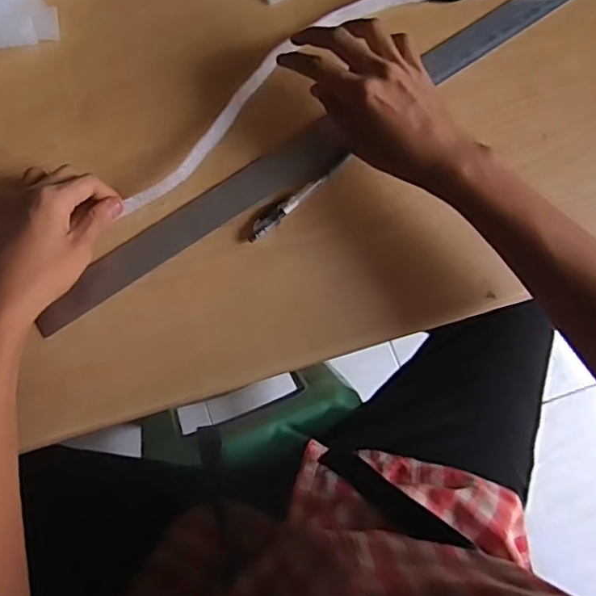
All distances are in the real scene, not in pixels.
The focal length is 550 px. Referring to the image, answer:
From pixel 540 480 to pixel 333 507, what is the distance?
3.098 ft

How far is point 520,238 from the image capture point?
39.4 cm

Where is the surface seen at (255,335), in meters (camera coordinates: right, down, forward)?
(-0.035, 0.027, 0.437)

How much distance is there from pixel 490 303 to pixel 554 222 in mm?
92

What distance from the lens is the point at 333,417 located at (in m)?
0.675

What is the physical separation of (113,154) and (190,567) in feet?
1.139

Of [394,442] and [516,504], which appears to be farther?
[394,442]

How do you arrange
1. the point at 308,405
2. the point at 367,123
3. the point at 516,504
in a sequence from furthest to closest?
the point at 308,405 → the point at 516,504 → the point at 367,123

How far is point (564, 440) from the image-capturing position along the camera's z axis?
4.222ft

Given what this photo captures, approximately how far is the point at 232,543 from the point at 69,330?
0.225m

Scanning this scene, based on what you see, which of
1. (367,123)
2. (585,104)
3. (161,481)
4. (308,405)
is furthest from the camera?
(308,405)

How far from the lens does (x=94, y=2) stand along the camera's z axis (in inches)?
16.65

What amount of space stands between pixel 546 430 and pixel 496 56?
99.4 centimetres

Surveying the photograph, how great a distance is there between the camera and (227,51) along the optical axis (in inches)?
17.87

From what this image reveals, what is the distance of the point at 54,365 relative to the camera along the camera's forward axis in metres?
0.410

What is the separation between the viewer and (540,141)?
0.482m

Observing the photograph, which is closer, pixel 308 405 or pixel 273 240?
pixel 273 240

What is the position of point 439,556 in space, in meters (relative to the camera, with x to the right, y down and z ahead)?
(0.087, 0.163, 0.415)

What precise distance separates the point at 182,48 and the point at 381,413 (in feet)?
1.465

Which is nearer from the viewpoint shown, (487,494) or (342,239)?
(342,239)

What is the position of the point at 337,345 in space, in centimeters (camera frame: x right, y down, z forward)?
(2.7, 3.3, 44.7)

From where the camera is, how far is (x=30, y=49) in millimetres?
411

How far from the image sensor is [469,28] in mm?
480
